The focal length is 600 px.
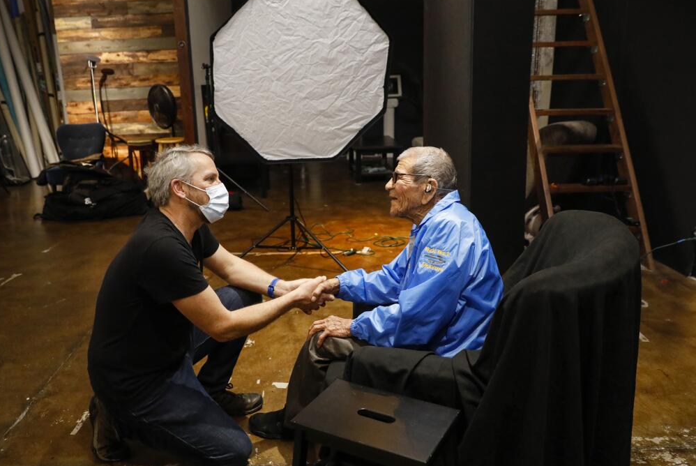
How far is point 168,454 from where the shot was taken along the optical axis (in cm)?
221

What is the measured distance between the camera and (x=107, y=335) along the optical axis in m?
2.03

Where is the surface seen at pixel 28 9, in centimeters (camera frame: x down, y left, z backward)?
(-316, 451, -841)

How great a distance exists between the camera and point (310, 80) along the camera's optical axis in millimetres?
3771

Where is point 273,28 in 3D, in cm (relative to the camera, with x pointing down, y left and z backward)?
(-125, 46, -370)

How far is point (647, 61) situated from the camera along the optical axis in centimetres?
431

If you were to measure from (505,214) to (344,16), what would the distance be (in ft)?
5.14

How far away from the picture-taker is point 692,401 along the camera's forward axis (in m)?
2.53

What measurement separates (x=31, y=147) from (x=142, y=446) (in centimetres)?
718

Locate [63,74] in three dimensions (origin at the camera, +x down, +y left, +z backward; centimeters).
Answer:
(-214, 387, -806)

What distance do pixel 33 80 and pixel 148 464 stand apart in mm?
7851

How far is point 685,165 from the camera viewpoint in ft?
13.0

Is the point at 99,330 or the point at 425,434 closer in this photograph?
the point at 425,434

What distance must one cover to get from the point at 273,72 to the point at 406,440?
2835 millimetres

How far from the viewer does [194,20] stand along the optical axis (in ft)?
18.5

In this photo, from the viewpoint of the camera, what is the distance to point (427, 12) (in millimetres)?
4224

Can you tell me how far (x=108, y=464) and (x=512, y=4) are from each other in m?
3.02

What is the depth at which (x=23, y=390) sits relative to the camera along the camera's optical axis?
271 centimetres

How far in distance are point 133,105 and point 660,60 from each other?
6500 mm

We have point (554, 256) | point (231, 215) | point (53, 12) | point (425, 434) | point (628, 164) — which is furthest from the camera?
point (53, 12)

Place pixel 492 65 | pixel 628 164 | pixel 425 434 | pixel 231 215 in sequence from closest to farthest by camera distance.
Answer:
pixel 425 434
pixel 492 65
pixel 628 164
pixel 231 215

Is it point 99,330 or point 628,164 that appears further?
point 628,164

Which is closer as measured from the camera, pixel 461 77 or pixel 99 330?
pixel 99 330
